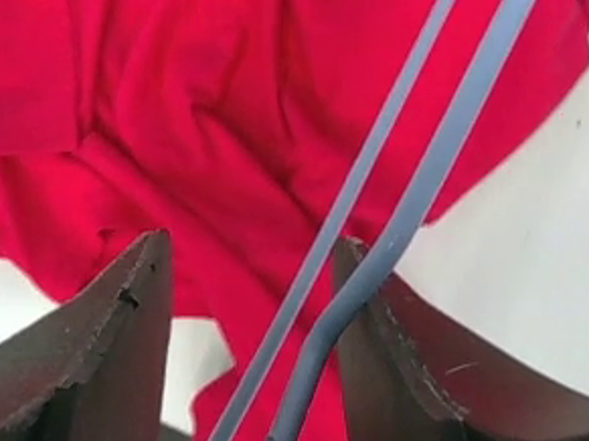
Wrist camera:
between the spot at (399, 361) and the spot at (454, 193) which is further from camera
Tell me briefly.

It's the spot at (454, 193).

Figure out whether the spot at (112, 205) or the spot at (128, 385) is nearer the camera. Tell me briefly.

That would be the spot at (128, 385).

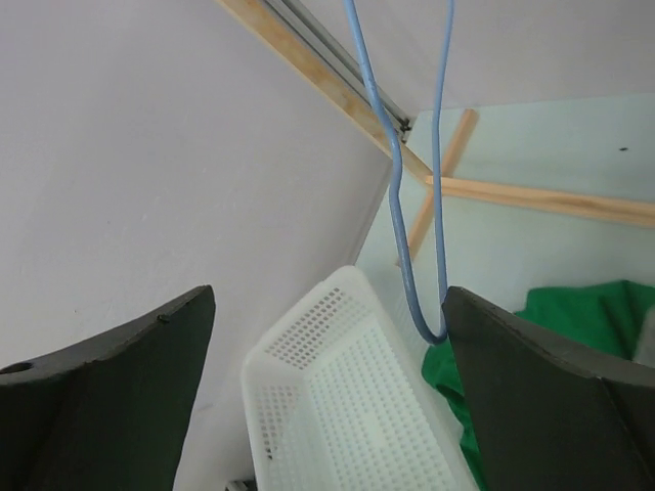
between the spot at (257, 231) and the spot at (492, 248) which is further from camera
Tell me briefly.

It's the spot at (257, 231).

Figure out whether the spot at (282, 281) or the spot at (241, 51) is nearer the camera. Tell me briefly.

That would be the spot at (241, 51).

